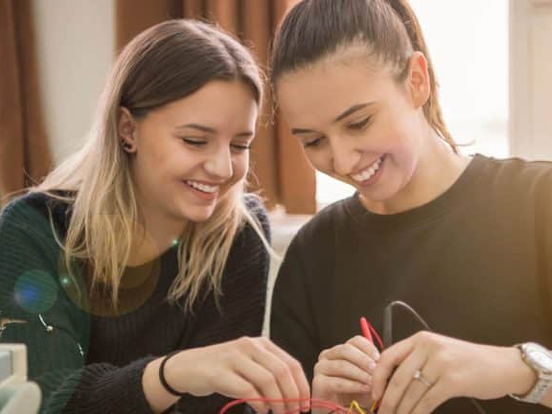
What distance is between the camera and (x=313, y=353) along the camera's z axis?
1.22 metres

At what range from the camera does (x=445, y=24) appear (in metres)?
2.12

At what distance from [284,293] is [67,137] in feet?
4.24

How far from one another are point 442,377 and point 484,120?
146 cm

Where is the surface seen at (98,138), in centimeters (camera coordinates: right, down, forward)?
(-33, -13, 141)

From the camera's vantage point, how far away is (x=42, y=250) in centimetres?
133

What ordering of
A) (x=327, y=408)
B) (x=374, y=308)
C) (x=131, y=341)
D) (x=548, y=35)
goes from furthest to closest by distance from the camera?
1. (x=548, y=35)
2. (x=131, y=341)
3. (x=374, y=308)
4. (x=327, y=408)

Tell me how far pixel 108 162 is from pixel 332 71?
51 centimetres

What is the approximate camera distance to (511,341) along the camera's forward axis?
1.09m

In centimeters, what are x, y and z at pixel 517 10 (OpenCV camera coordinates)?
(64, -53, 202)

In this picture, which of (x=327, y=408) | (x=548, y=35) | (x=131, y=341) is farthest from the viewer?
(x=548, y=35)

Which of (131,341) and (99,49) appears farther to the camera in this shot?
(99,49)

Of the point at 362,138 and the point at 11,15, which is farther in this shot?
the point at 11,15

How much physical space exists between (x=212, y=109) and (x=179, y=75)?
0.08m

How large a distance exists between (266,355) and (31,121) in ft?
5.24

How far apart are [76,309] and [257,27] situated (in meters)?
1.01

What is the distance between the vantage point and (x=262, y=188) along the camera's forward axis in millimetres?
2059

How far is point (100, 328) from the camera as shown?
53.6 inches

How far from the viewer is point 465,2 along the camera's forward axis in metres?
2.11

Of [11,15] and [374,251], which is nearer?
[374,251]

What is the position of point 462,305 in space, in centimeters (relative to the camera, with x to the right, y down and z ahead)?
(27, 14, 111)

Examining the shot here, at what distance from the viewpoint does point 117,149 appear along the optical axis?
137cm

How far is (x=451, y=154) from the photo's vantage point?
4.00ft
